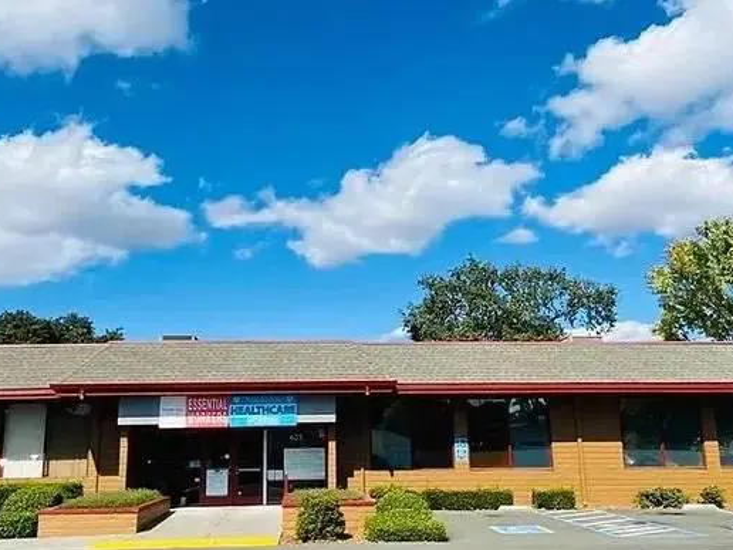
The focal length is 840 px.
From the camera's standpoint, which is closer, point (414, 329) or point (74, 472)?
point (74, 472)

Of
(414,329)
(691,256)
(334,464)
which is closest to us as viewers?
(334,464)

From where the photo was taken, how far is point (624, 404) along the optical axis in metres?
23.2

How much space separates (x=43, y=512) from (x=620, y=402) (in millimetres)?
14931

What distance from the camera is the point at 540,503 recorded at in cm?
2170

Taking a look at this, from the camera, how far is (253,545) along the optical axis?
15.3 m

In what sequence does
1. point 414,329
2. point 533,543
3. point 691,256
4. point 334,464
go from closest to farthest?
point 533,543
point 334,464
point 691,256
point 414,329

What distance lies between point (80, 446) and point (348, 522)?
9.06 m

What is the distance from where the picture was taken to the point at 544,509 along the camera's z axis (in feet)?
70.8

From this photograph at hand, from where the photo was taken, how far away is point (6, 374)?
22.6 metres

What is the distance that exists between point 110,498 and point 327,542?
16.5ft

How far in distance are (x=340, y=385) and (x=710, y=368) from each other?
11007 millimetres

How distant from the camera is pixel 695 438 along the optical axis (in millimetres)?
23377

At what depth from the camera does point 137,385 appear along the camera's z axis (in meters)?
20.4

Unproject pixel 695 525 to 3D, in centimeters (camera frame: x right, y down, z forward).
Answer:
(701, 534, 1817)

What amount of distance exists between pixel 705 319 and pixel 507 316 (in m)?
16.7

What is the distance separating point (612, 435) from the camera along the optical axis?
2289 cm

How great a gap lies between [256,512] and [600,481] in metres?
9.18

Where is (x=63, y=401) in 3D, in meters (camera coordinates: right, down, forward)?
(-7.94, 3.31, 21.77)

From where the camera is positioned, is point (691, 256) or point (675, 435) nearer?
point (675, 435)

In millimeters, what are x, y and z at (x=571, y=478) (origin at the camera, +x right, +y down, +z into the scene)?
(5453, 5404, 22542)

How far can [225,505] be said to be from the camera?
21576 millimetres

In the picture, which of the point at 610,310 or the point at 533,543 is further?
the point at 610,310
